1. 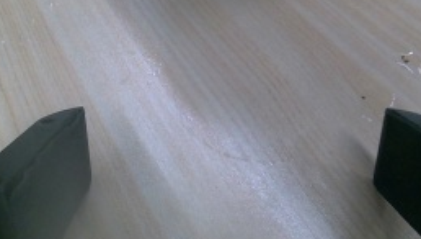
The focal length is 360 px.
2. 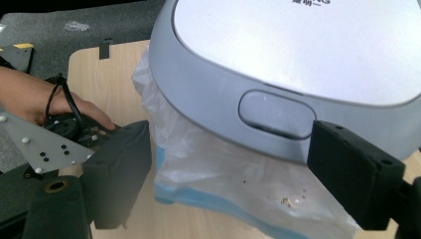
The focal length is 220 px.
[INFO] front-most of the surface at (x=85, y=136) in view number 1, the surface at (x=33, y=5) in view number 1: the surface at (x=85, y=136) in view number 1
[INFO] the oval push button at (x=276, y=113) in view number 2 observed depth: 11.4 cm
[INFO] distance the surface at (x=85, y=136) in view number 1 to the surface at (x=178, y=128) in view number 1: 3.1 cm
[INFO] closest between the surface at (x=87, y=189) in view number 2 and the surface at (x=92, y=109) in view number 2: the surface at (x=87, y=189) in view number 2
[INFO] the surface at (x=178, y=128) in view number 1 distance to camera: 11.0 cm
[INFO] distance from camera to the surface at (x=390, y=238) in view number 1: 9.7 cm
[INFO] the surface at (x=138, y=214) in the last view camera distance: 31.8 cm
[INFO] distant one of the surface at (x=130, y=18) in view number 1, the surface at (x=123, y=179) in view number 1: the surface at (x=130, y=18) in view number 1
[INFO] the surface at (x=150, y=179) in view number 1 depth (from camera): 10.3 cm
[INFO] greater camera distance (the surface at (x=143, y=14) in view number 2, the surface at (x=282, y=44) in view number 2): the surface at (x=143, y=14) in view number 2
